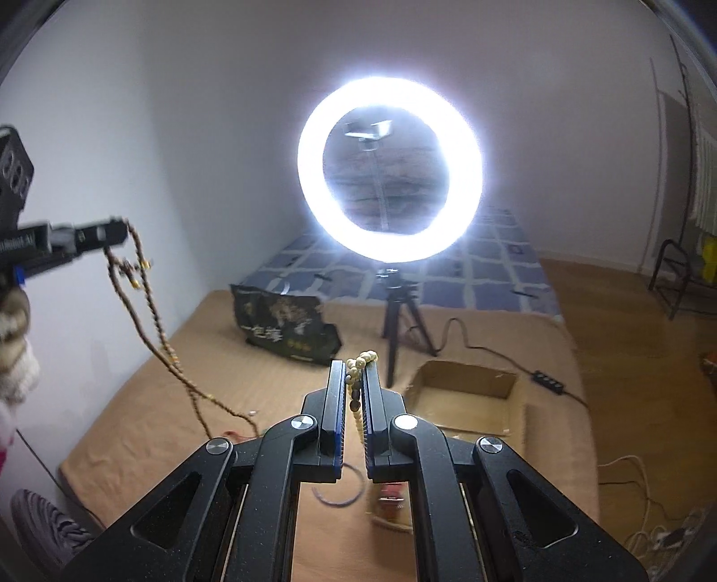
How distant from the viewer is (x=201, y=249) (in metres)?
0.745

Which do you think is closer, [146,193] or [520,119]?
[146,193]

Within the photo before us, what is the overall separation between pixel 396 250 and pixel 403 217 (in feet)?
0.171

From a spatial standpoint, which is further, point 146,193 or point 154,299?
point 154,299

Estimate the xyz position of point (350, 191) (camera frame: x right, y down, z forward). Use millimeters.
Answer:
(-4, -152, 376)

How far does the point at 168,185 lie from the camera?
58.8 centimetres

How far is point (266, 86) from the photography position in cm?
84.3

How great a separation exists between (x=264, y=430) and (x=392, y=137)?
0.478 meters

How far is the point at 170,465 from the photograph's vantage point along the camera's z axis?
337 millimetres

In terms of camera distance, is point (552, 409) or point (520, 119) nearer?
point (552, 409)

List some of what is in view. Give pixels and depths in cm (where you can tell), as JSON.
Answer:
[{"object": "ring light", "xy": [390, 170]}, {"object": "cardboard box", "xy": [466, 394], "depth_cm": 41.3}, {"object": "tan mat", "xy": [148, 403], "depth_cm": 45.4}, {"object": "pale bead strand", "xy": [361, 361]}]

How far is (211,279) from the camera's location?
798 mm

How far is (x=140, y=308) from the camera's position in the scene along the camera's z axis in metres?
0.560

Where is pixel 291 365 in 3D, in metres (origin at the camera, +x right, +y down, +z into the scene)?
(-0.124, 0.136, 0.537)

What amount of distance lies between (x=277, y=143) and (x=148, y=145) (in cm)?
61.0

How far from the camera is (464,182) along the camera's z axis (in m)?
0.279

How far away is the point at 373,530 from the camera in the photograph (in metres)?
0.257

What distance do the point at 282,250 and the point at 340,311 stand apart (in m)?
0.565
